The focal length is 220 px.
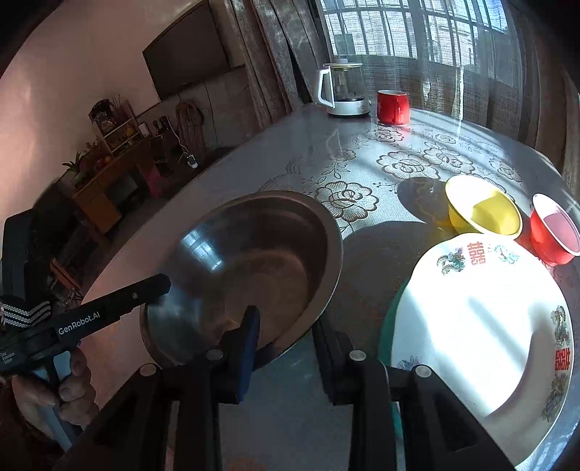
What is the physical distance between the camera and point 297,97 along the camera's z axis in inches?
34.01

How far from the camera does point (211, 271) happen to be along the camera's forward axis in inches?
8.46

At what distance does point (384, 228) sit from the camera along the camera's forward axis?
0.797ft

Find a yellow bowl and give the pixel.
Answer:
(482, 210)

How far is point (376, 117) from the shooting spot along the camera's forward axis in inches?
20.07

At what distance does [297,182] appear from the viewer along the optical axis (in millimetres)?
344

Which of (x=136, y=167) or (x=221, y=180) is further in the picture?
(x=136, y=167)

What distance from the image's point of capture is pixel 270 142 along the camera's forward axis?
1.632 feet

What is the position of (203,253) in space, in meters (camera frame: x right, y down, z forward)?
(-0.083, 0.000, 0.215)

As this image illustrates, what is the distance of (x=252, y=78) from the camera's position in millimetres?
947

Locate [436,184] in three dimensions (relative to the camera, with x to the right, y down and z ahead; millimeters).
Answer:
(236, -108, 276)

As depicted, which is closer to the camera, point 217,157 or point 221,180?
point 221,180

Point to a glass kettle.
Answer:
(341, 91)

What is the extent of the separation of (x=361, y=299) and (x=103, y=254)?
2547 mm

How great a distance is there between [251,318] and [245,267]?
0.339 ft

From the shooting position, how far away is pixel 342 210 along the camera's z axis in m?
0.28

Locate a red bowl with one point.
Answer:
(555, 232)

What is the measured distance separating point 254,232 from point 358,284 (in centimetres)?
11.0

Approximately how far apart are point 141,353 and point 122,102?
10.423 feet

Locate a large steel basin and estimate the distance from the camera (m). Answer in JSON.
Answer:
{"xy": [254, 261], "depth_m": 0.210}

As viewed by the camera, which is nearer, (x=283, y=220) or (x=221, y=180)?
(x=283, y=220)

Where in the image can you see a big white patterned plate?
(482,337)

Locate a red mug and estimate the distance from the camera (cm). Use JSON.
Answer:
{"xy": [393, 107], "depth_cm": 41.2}
